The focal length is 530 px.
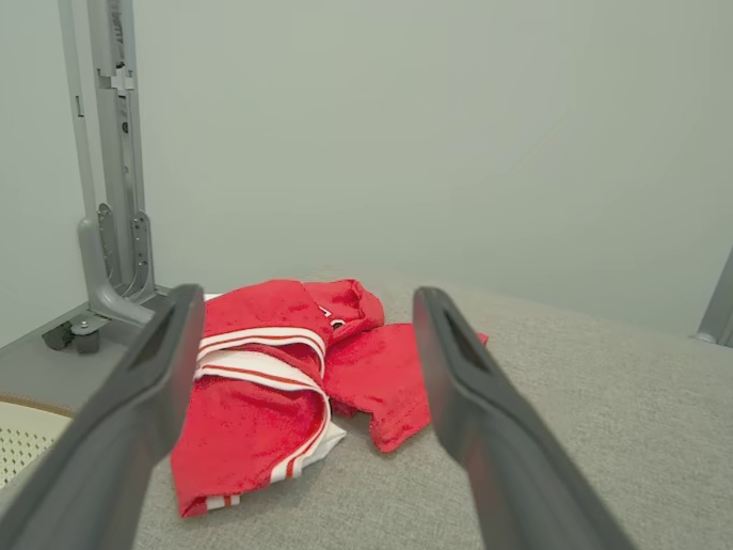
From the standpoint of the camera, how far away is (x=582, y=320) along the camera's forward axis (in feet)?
1.65

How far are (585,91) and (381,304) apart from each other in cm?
47.0

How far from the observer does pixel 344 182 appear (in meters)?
0.87

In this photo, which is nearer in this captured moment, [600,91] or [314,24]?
[600,91]

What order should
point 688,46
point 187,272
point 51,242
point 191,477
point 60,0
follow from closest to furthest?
point 191,477, point 688,46, point 60,0, point 51,242, point 187,272

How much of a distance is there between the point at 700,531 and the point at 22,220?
89.7 centimetres

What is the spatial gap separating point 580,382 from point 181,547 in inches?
11.50

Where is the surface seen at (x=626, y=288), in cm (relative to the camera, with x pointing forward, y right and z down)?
(80.2, 37.0, 1.9)

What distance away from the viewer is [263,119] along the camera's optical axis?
34.22 inches

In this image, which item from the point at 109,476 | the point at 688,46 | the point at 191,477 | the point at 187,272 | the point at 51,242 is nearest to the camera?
the point at 109,476

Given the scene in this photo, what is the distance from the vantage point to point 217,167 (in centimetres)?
93.3

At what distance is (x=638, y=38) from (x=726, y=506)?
0.58 metres

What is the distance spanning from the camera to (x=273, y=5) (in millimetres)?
793

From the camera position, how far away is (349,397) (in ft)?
1.07

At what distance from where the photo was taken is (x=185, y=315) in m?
0.09

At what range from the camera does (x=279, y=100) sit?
33.43 inches

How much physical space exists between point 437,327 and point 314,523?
217 mm

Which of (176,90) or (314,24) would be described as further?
(176,90)

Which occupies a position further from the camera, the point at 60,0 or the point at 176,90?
the point at 176,90

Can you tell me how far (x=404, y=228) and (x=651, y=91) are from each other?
37.1 cm

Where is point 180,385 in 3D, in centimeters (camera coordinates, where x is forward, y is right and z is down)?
(8.5, -3.1, 1.9)

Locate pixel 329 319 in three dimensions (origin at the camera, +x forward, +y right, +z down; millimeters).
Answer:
(394, -28, 33)

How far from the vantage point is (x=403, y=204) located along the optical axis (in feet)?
2.80
